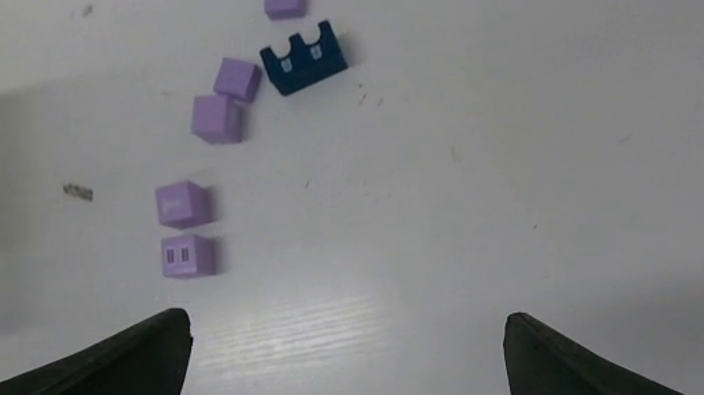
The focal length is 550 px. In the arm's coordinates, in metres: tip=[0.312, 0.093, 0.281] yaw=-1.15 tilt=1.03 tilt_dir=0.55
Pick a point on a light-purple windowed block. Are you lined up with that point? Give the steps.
Light-purple windowed block: at (239, 76)
Where the gripper would land, going straight down: (436, 330)
Offset right in the image ≈ -0.151 m
Offset up in the image ≈ 0.203 m
Image right, in the arm's axes = (cos(yaw), sin(yaw)) = (cos(-1.15), sin(-1.15)) = (0.408, -0.913)
Image up, in the arm's axes = (-sin(yaw), cos(yaw)) = (0.913, 0.408)
Move = offset right * image right + offset up * image up = -0.151 * (0.408, -0.913) + 0.203 * (0.913, 0.408) = (0.124, 0.221) m
New position = tip + move = (0.312, 0.093) + (0.124, 0.221) = (0.436, 0.314) m
Length of the move = sqrt(0.124^2 + 0.221^2) = 0.253 m
Lined up (within 0.02 m)? 0.253 >= 0.02, so no
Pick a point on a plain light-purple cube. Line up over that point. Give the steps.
Plain light-purple cube: at (183, 201)
Where the gripper would land, going straight down: (436, 330)
Offset right in the image ≈ -0.187 m
Offset up in the image ≈ 0.098 m
Image right, in the arm's axes = (cos(yaw), sin(yaw)) = (cos(-1.15), sin(-1.15)) = (0.408, -0.913)
Image up, in the arm's axes = (-sin(yaw), cos(yaw)) = (0.913, 0.408)
Move = offset right * image right + offset up * image up = -0.187 * (0.408, -0.913) + 0.098 * (0.913, 0.408) = (0.013, 0.211) m
New position = tip + move = (0.312, 0.093) + (0.013, 0.211) = (0.325, 0.304) m
Length of the move = sqrt(0.013^2 + 0.211^2) = 0.211 m
Lined up to begin with (within 0.02 m)? 0.211 >= 0.02, so no
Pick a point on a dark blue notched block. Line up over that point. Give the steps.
Dark blue notched block: at (312, 62)
Where the gripper would land, going straight down: (436, 330)
Offset right in the image ≈ -0.086 m
Offset up in the image ≈ 0.201 m
Image right, in the arm's axes = (cos(yaw), sin(yaw)) = (cos(-1.15), sin(-1.15)) = (0.408, -0.913)
Image up, in the arm's axes = (-sin(yaw), cos(yaw)) = (0.913, 0.408)
Move = offset right * image right + offset up * image up = -0.086 * (0.408, -0.913) + 0.201 * (0.913, 0.408) = (0.148, 0.161) m
New position = tip + move = (0.312, 0.093) + (0.148, 0.161) = (0.460, 0.254) m
Length of the move = sqrt(0.148^2 + 0.161^2) = 0.219 m
Lined up to begin with (within 0.02 m)? 0.219 >= 0.02, so no
